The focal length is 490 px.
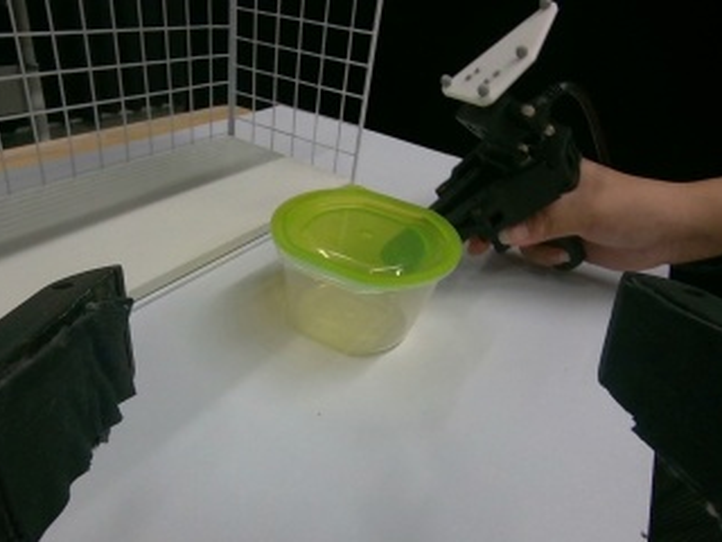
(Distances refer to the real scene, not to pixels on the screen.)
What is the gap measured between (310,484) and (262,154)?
0.35m

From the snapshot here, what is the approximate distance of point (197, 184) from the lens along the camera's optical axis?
1.289 ft

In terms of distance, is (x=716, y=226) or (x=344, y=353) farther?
(x=716, y=226)

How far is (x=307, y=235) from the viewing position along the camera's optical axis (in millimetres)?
293

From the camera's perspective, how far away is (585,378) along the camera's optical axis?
0.957 ft

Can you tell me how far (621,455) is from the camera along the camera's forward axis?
24.7 centimetres

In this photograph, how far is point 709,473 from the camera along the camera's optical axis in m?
0.07

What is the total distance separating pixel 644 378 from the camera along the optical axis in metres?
0.09

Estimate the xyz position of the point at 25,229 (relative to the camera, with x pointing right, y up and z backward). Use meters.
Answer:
(-0.216, 0.027, -0.295)

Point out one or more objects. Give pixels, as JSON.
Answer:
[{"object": "tub", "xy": [362, 272]}]

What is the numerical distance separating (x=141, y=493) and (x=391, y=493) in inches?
3.97

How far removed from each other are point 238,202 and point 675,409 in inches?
13.44

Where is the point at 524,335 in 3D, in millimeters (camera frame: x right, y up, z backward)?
(103, -41, -319)

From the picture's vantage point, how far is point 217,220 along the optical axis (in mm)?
349

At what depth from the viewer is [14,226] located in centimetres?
29.6

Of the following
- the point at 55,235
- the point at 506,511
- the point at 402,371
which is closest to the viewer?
the point at 506,511

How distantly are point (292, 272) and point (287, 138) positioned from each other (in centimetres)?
33.6

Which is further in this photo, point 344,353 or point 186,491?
point 344,353
